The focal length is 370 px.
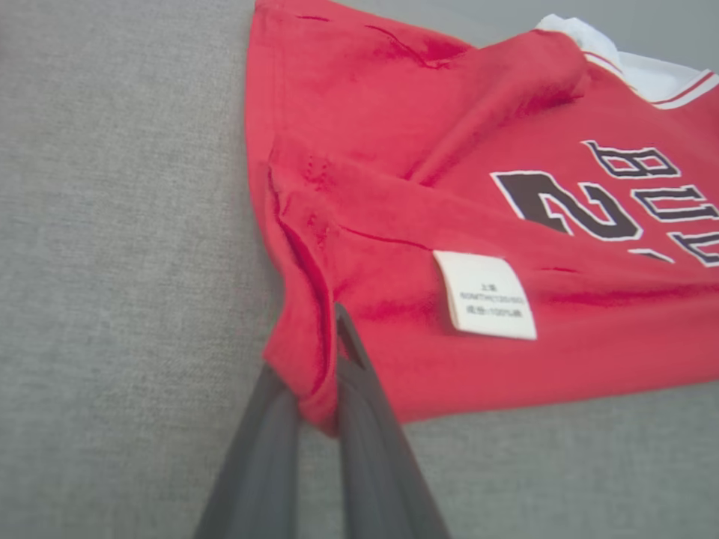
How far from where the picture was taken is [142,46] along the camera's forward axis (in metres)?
0.171

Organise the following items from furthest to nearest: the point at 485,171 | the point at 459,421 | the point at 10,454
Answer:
the point at 485,171
the point at 459,421
the point at 10,454

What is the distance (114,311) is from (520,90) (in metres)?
0.218

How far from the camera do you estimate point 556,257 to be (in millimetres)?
158

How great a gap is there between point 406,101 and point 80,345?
0.183 meters

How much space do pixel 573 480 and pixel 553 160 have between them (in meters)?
0.158

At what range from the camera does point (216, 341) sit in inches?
4.50

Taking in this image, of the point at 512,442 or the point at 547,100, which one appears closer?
the point at 512,442

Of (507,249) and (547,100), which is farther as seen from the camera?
(547,100)

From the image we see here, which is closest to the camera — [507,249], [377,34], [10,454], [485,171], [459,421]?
[10,454]

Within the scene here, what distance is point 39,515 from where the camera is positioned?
82mm

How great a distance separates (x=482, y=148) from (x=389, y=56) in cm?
7.6

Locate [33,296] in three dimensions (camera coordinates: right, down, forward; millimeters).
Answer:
(-102, 8, 103)

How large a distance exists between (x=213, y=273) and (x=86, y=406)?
0.055m

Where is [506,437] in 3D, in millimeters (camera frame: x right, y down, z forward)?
(52, 60, 132)

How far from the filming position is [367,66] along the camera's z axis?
0.672ft

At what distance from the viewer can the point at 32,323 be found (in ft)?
0.328

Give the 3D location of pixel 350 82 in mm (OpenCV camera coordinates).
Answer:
(-5, -98, 196)

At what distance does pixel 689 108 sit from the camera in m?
0.295

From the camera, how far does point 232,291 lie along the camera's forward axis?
0.123 meters

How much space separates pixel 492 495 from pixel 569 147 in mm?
193

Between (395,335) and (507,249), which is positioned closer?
(395,335)

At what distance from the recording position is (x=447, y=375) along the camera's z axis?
11.8 cm
